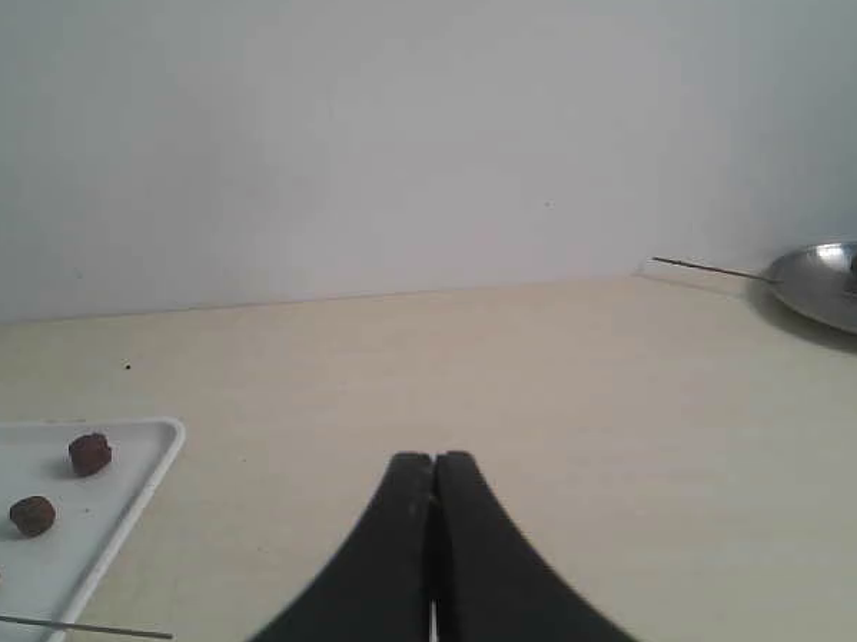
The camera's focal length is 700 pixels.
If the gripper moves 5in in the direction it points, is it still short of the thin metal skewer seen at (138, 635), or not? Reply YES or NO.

YES.

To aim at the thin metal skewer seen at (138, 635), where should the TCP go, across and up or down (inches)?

5.7in to the left and 8.0in down.

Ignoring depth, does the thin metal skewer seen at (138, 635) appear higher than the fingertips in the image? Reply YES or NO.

NO.

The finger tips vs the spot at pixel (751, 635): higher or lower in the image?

Higher.

